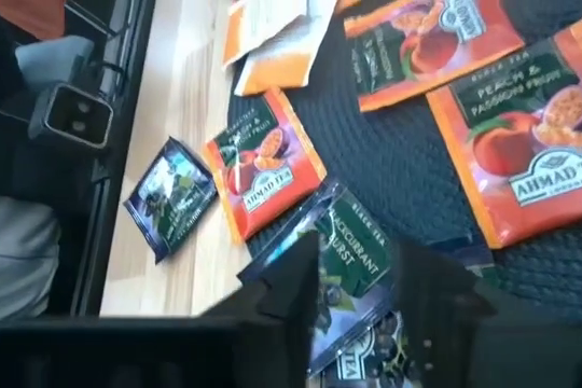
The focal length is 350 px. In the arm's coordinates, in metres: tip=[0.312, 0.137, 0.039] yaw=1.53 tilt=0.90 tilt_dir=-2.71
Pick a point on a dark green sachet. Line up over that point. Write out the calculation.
Dark green sachet: at (352, 282)
Going straight down, the gripper lands at: (404, 274)
Error right in the picture ~ -0.023 m
Error up in the picture ~ -0.001 m
Picture right, in the arm's axes = (cos(yaw), sin(yaw)) = (cos(1.53), sin(1.53)) = (0.041, 0.999)
Picture up, in the arm's axes = (-sin(yaw), cos(yaw)) = (-0.999, 0.041)
Move = error right * picture right + error up * picture up = -0.023 * (0.041, 0.999) + (-0.001) * (-0.999, 0.041) = (0.000, -0.023) m
Goal = tip + move = (0.312, 0.137) + (0.000, -0.023) = (0.312, 0.114) m
Length of the move = sqrt(0.000**2 + (-0.023)**2) = 0.023 m
Lined up already (within 0.02 m)? 0.023 >= 0.02, so no
